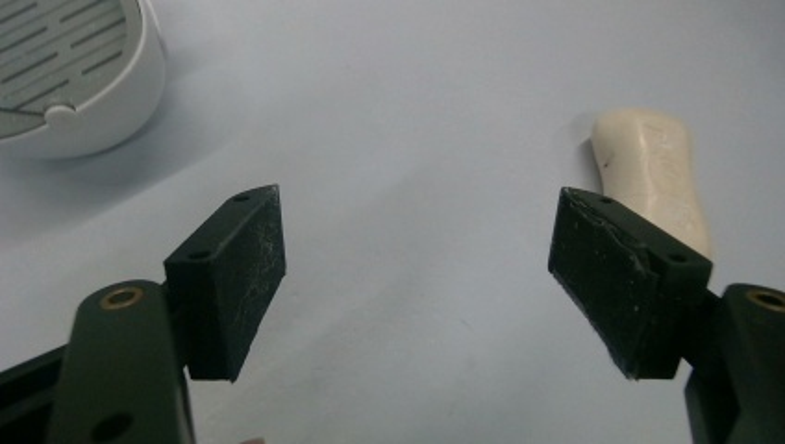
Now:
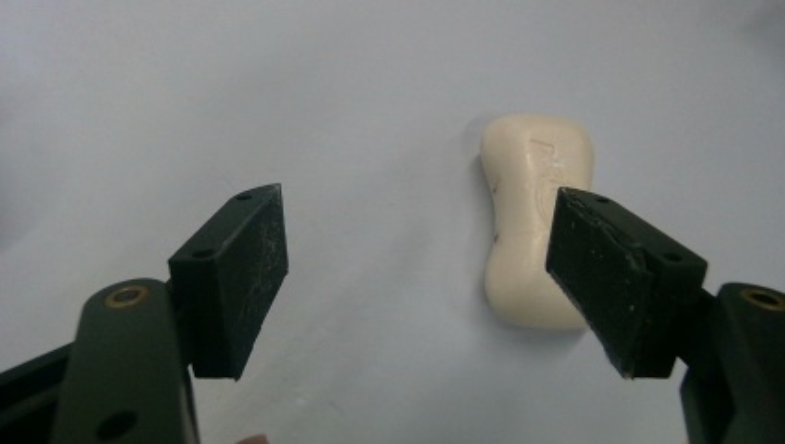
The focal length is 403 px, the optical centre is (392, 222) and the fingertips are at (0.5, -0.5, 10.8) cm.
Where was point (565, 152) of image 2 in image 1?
[672, 137]
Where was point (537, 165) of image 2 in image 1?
[649, 144]
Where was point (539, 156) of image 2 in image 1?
[650, 138]
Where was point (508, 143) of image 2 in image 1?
[622, 125]
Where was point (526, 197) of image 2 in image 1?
[640, 167]
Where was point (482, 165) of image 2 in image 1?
[592, 146]
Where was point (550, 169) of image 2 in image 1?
[660, 149]
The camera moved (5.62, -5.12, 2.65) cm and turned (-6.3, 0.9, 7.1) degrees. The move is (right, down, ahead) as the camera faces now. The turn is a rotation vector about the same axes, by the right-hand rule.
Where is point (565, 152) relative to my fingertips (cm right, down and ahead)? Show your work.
Match in image 1: (672, 137)
Lens distortion: small
With the camera's turn undone = (672, 137) rotated by (6.3, -0.9, -7.1) degrees = (657, 56)
Parallax in y = 56 - 152 = -96 px
Pixels from centre = 56 - 222 = -166 px
Depth = (focal length * move down - pixels from centre * move ahead) / parallax = (403 * (-5.12) - (-166) * 2.65) / (-96) = (-2063.36 - (-439.9)) / (-96) = -1623.46 / (-96) = 16.9 cm
Right of the camera = (x - centre x) * depth / focal length = (565 - 392) * 16.9 / 403 = 7.3 cm
Down from the camera = (y - centre y) * depth / focal length = (152 - 222) * 16.9 / 403 = -2.9 cm
Offset = (right, down, depth) - fingertips = (7.3, -2.9, 16.9) - (0.5, -0.5, 10.8) = (6.8, -2.4, 6.1) cm
Between the fingers? no
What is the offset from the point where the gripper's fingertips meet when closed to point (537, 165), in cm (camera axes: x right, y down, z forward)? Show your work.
Match in image 1: (649, 144)
Lens distortion: small
With the camera's turn undone = (649, 144) rotated by (6.3, -0.9, -7.1) degrees = (634, 66)
Parallax in y = 66 - 165 = -99 px
Pixels from centre = 66 - 222 = -156 px
Depth = (focal length * move down - pixels from centre * move ahead) / parallax = (403 * (-5.12) - (-156) * 2.65) / (-99) = (-2063.36 - (-413.4)) / (-99) = -1649.96 / (-99) = 16.7 cm
Right of the camera = (x - centre x) * depth / focal length = (537 - 392) * 16.7 / 403 = 6.0 cm
Down from the camera = (y - centre y) * depth / focal length = (165 - 222) * 16.7 / 403 = -2.4 cm
Offset = (right, down, depth) - fingertips = (6.0, -2.4, 16.7) - (0.5, -0.5, 10.8) = (5.5, -1.9, 5.9) cm
Between the fingers? no
